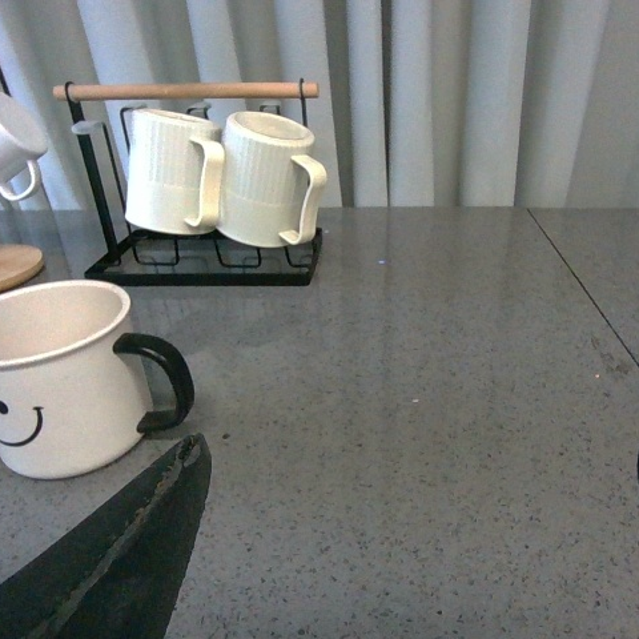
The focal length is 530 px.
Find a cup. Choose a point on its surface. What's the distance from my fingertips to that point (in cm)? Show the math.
Where the fingertips would meet: at (407, 444), depth ~ 10.0 cm
Cup: at (49, 378), depth ~ 26.7 cm
Ahead = object depth - fingertip depth = 26.7 - 10.0 = 16.7 cm
Right of the fingertips ~ -16.8 cm
Down from the fingertips ~ 0.4 cm
Distance = sqrt(ahead**2 + right**2 + down**2) = sqrt(16.7**2 + (-16.8)**2 + 0.4**2) = 23.7 cm
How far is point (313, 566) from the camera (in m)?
0.257
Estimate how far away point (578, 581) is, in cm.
24.8
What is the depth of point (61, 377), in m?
0.270
